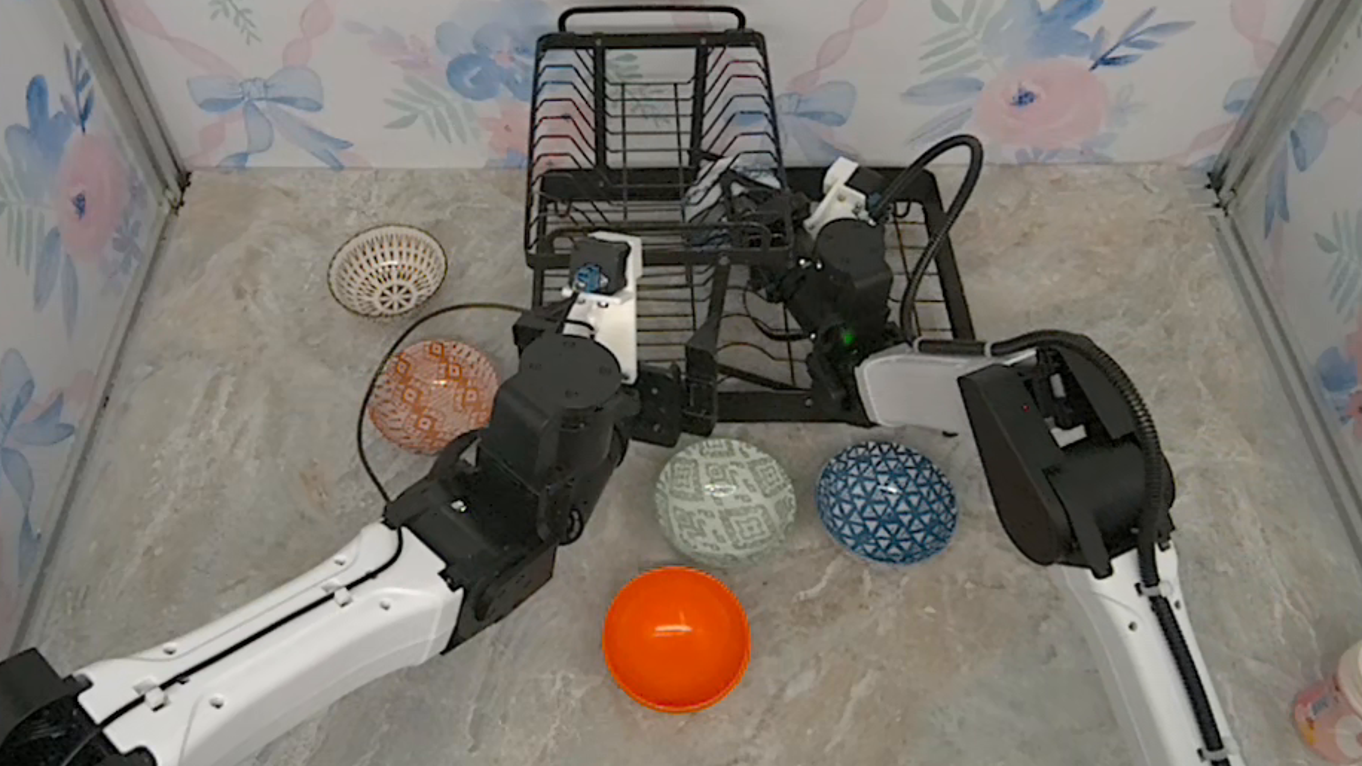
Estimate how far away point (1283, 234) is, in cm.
117.4
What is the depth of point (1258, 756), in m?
0.847
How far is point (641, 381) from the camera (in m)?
0.702
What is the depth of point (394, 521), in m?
0.581
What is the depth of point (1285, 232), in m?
1.174
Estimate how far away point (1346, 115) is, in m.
1.075
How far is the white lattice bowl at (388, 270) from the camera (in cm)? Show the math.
Edge pixels: (327, 270), (448, 270)
Physical size ≈ 11.7 cm
Size in pixels = 448 - 327 = 121 px
Focal length ≈ 1110 px
Depth = focal length · physical size / size in pixels = 1110 · 11.7 / 121 = 107.3 cm
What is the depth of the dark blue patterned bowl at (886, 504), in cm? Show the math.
Edge pixels: (814, 504), (958, 504)
Physical size ≈ 12.0 cm
Size in pixels = 958 - 814 = 144 px
Depth = focal length · physical size / size in pixels = 1110 · 12.0 / 144 = 92.5 cm
